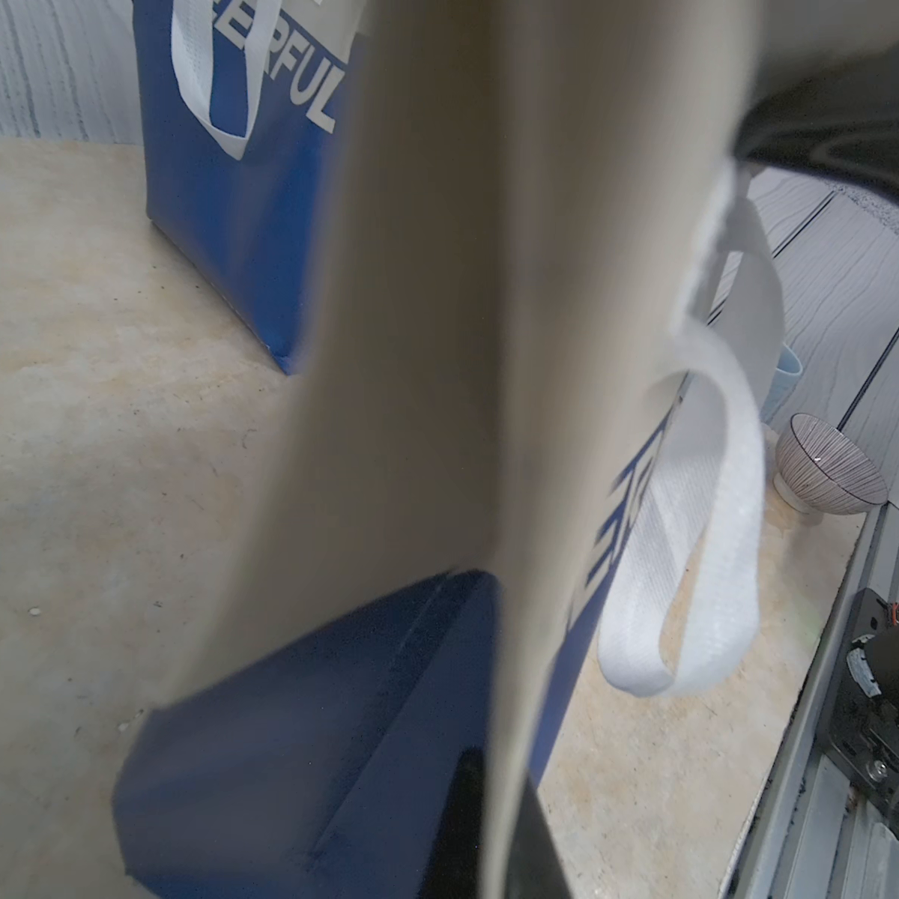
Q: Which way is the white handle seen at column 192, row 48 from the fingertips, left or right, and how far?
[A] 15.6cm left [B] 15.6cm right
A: A
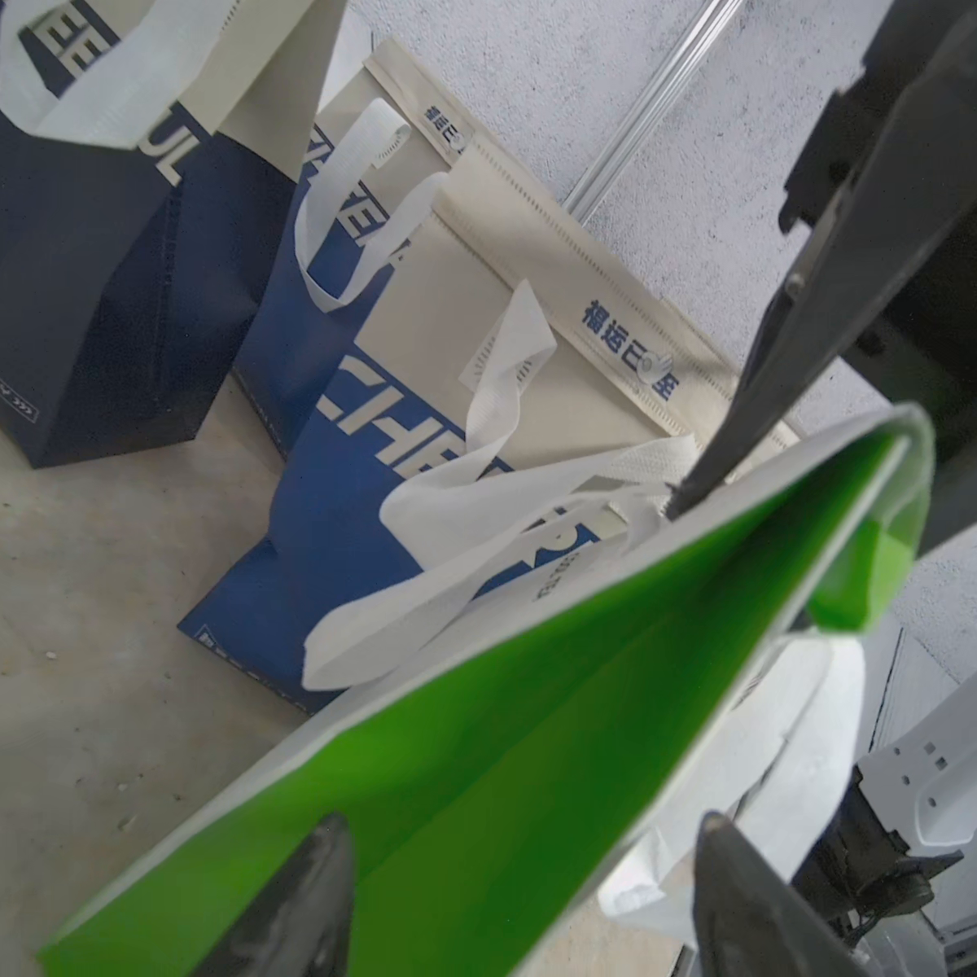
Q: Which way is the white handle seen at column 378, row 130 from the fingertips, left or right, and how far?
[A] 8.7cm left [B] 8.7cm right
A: A
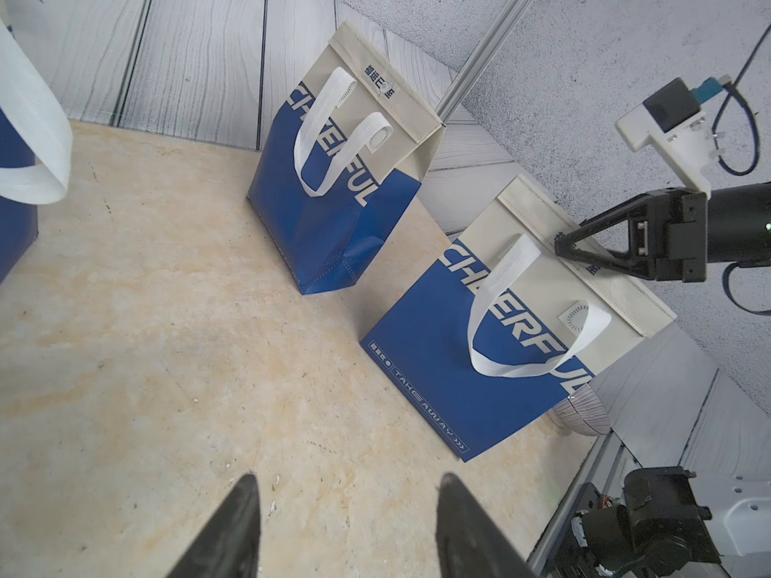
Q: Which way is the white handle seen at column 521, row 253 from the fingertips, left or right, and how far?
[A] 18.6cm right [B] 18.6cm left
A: A
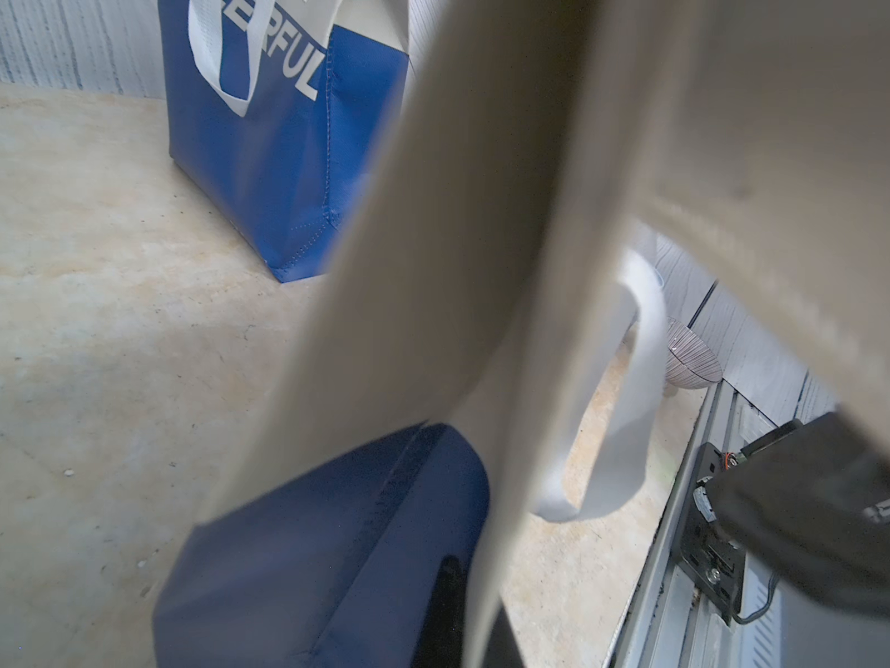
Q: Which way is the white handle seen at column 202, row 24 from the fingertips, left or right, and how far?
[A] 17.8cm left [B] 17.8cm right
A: A
